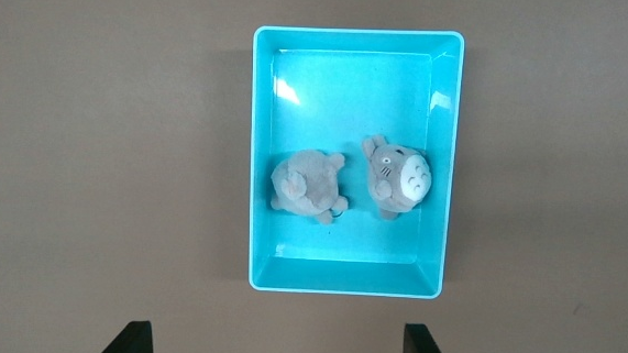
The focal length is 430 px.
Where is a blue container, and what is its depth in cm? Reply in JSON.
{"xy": [331, 88], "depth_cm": 60.0}
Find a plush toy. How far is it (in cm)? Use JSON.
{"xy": [305, 179], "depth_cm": 55.4}
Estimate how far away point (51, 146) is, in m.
0.63
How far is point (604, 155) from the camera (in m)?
0.60
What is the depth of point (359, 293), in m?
0.54
